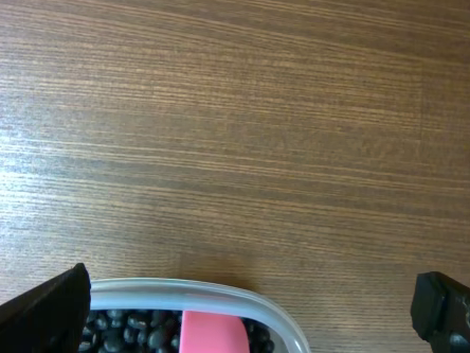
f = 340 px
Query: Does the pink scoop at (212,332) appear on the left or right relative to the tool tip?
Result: That's left.
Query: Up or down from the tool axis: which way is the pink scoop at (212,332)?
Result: Move the gripper down.
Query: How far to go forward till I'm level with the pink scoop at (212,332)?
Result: 48 millimeters forward.
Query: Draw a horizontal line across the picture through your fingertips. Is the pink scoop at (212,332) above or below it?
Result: In the picture, the pink scoop at (212,332) is below the fingertips.
